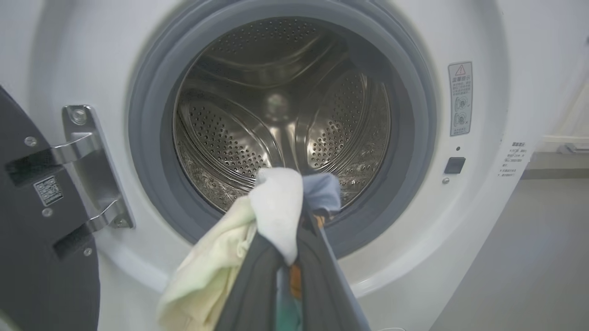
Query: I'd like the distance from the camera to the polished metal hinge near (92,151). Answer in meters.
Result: 0.187 m
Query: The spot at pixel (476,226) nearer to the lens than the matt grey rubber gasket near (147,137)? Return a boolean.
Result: False
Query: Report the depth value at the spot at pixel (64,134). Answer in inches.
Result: 7.0 in
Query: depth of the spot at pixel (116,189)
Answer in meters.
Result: 0.213 m
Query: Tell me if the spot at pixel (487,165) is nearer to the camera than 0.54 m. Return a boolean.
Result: True
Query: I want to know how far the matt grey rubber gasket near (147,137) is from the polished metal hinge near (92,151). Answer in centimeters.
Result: 4.4 cm
